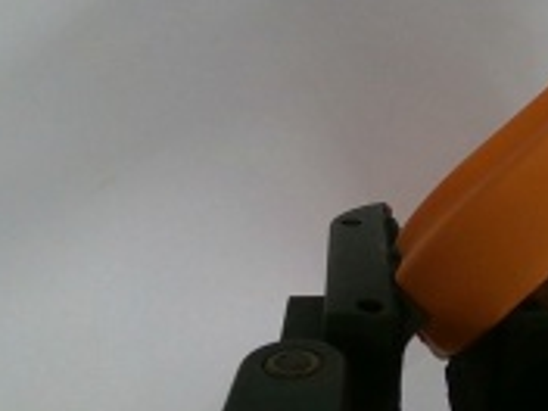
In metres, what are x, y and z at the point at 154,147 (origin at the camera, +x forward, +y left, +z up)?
(0.211, 0.035, 0.017)

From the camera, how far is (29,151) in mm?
208

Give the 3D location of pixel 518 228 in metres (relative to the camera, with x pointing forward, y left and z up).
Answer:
(0.079, -0.030, -0.003)

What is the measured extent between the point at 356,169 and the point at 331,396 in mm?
154

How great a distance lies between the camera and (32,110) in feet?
0.678

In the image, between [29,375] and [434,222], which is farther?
[29,375]

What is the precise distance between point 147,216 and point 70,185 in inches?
0.92

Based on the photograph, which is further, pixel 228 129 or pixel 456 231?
pixel 228 129

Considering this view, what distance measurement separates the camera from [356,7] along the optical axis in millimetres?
212

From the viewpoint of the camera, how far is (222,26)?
209mm

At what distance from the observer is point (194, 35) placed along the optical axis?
208 millimetres

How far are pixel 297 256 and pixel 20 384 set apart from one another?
0.093 m

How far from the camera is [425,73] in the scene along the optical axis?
0.217 meters

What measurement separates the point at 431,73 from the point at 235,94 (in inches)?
2.46

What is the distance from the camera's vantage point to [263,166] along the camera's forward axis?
0.706 feet

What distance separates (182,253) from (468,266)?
14.4 cm

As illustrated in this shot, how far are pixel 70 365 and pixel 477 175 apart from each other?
16.6 cm

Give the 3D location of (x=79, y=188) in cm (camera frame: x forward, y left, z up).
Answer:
(21.1, 5.6, 0.4)

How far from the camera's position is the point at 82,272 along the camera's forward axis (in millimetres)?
214

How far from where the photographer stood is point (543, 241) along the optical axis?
0.258 ft
